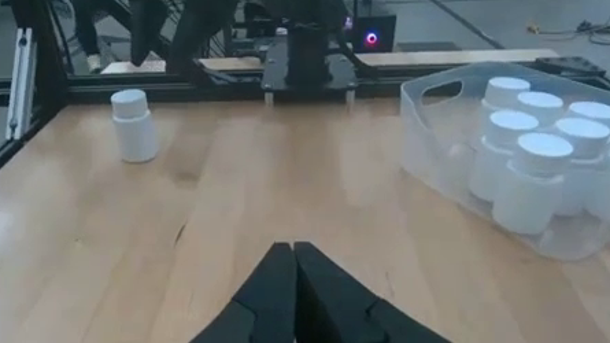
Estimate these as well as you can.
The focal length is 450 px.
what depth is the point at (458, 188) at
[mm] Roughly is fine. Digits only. 408
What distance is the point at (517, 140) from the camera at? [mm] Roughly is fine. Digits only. 373
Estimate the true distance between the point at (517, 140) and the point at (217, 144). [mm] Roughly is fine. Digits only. 296
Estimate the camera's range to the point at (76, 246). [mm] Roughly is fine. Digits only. 350
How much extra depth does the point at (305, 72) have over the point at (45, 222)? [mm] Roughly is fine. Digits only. 223
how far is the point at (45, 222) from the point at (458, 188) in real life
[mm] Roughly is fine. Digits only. 369
